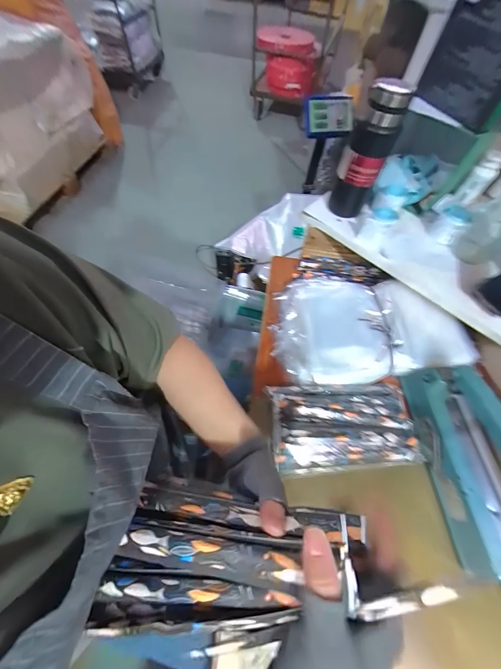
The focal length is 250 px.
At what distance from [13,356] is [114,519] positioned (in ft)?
0.437

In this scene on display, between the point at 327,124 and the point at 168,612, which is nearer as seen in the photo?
the point at 168,612

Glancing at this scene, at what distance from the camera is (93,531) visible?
0.162 m

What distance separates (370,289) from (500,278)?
0.205 meters

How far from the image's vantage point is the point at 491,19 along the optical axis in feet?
1.215

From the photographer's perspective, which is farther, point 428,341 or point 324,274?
point 324,274

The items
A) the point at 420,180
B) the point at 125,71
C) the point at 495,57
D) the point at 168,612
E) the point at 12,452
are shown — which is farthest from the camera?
the point at 125,71

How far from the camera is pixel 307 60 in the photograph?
159.7 cm

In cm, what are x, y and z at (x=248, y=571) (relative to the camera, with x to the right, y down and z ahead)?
(-0.2, 17.5, 18.4)

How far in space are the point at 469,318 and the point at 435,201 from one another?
0.286 metres

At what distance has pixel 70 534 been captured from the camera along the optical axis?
179 mm

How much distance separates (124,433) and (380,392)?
0.439 meters

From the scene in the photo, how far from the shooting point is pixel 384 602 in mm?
166

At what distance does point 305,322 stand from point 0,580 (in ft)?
1.572

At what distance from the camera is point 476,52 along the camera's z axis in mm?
391

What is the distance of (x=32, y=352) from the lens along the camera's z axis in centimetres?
16.3

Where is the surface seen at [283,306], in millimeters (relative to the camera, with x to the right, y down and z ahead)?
(77, -65, 586)

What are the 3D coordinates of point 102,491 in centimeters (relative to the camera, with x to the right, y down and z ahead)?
(-10.3, 11.0, 17.4)

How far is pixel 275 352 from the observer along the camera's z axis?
1.754 feet

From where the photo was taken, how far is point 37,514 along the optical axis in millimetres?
183

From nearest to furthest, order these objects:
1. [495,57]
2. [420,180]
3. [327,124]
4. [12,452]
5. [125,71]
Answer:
[12,452]
[495,57]
[420,180]
[327,124]
[125,71]

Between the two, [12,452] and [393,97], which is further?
[393,97]

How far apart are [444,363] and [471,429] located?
0.369 feet
